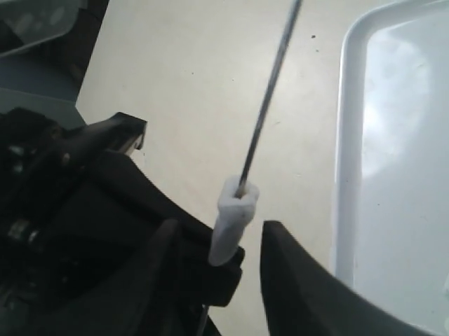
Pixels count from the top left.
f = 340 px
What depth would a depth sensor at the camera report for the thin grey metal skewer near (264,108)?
roughly 385 mm
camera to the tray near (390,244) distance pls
roughly 265 mm
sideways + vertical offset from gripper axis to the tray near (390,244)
129 mm right, then 86 mm down
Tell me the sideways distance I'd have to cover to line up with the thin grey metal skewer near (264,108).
49 mm right
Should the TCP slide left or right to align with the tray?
right
